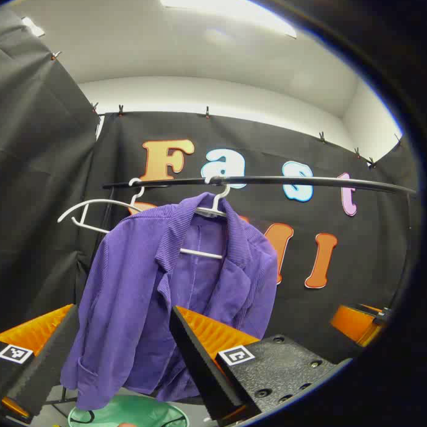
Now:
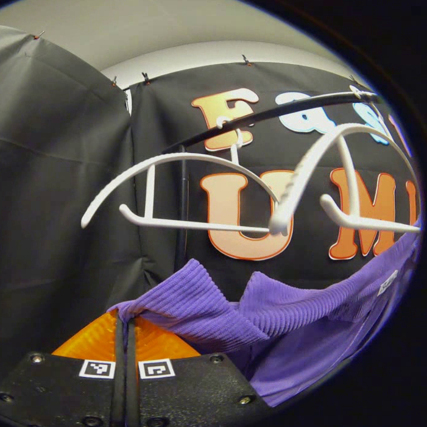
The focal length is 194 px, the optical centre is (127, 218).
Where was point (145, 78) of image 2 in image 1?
[120, 110]
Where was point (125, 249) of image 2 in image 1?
[67, 242]
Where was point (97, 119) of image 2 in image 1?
[70, 142]
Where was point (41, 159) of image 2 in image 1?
[26, 170]
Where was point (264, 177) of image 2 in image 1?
hidden
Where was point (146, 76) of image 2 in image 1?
[121, 108]
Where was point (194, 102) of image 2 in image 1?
[145, 144]
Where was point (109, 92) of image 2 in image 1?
[87, 118]
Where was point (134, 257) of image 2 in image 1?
[72, 249]
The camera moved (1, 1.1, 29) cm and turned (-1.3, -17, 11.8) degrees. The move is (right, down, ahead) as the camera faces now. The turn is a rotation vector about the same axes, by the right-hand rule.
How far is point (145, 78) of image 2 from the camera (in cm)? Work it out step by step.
Match in image 1: (120, 110)
Lens distortion: too large to triangulate
Depth by eye ≈ 79.1 cm
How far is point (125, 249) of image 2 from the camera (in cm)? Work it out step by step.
Match in image 1: (67, 242)
Lens distortion: small
With the camera's turn undone = (67, 242) rotated by (1.3, 17, -11.8) degrees = (131, 242)
Disparity in y = 242 - 249 = -7 px, too small to triangulate
Depth by eye ≈ 66.2 cm
